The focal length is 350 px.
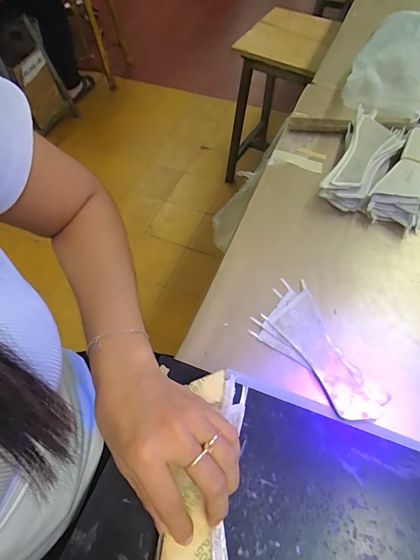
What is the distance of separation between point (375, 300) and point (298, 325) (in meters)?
0.106

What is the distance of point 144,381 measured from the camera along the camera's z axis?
259mm

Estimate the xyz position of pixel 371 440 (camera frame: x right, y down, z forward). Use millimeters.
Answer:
(146, 145, 297)

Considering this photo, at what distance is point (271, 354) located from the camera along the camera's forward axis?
1.299 ft

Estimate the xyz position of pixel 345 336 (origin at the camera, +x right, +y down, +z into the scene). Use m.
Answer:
(0.160, 0.068, 0.401)

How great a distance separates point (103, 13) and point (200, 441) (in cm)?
239.0

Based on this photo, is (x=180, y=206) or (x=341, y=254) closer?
(x=341, y=254)

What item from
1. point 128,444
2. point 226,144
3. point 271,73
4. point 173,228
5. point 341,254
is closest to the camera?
point 128,444

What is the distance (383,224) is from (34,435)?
487 mm

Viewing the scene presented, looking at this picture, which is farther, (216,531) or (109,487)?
(109,487)

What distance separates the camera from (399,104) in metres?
0.605

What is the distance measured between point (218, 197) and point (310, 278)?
1122mm

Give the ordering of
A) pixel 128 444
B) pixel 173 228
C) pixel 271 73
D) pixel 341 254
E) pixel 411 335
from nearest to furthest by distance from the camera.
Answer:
pixel 128 444 → pixel 411 335 → pixel 341 254 → pixel 271 73 → pixel 173 228

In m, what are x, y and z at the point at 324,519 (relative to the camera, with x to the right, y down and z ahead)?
(0.094, 0.196, 0.265)

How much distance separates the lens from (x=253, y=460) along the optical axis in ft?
0.957

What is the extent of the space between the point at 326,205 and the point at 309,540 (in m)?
0.417

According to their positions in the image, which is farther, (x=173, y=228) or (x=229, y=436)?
(x=173, y=228)

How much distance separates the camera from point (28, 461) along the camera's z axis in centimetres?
19.0

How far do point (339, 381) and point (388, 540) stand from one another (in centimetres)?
14.8

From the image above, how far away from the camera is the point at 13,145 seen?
0.248 m

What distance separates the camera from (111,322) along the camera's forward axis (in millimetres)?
295

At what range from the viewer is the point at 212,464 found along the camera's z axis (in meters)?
0.222

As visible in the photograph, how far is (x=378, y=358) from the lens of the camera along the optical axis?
38.3 cm
